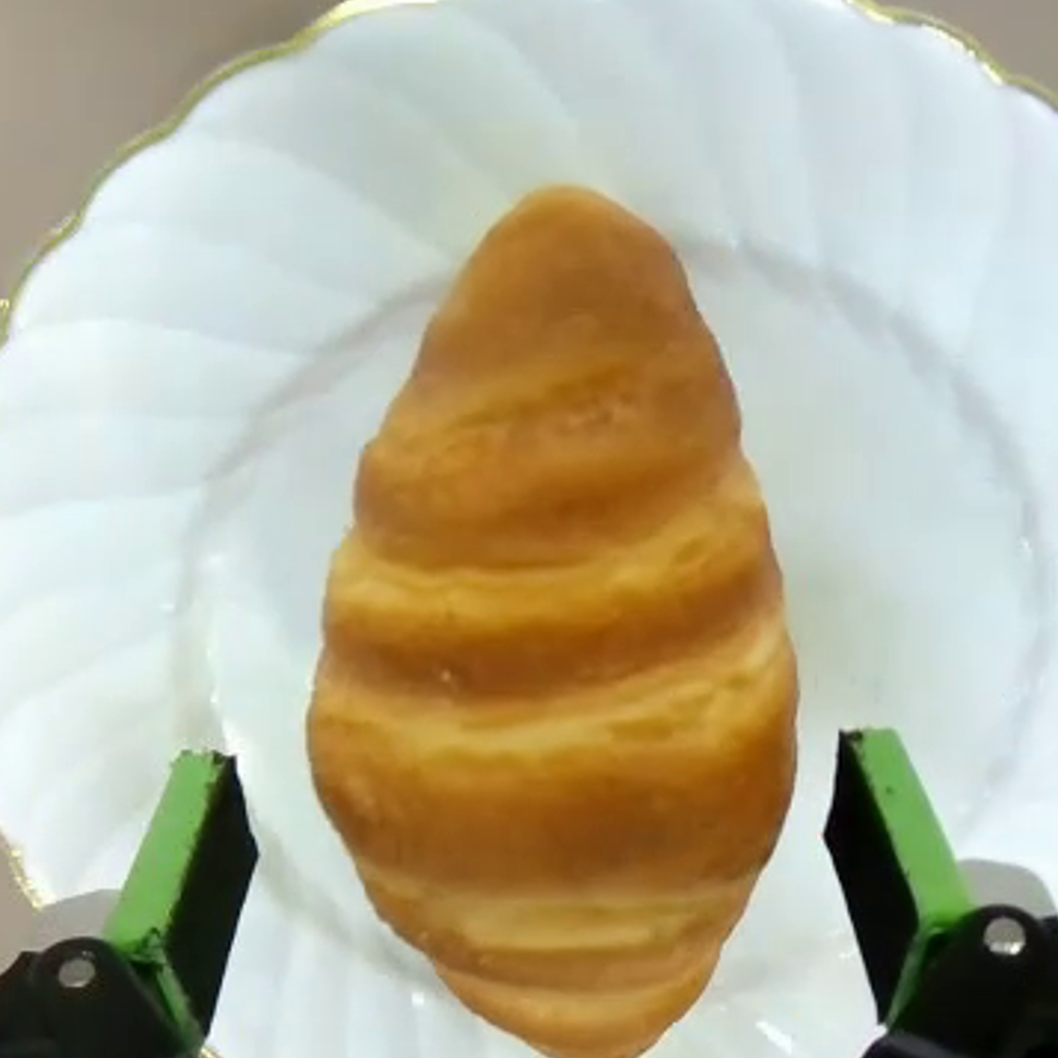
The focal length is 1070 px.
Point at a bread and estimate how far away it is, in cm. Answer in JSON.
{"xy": [552, 721], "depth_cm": 12.4}
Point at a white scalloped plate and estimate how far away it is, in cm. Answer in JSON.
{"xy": [988, 401], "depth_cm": 14.7}
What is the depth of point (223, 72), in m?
0.144
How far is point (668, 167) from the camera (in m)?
0.137
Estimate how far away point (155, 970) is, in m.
0.100
